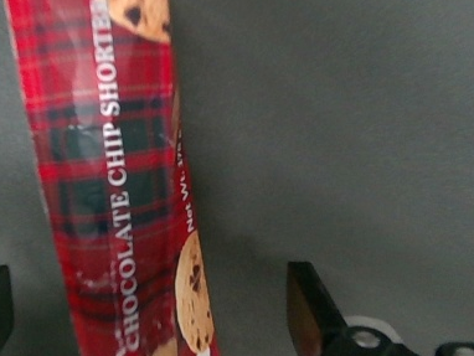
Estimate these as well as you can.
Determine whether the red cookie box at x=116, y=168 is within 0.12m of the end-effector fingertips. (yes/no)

Yes.

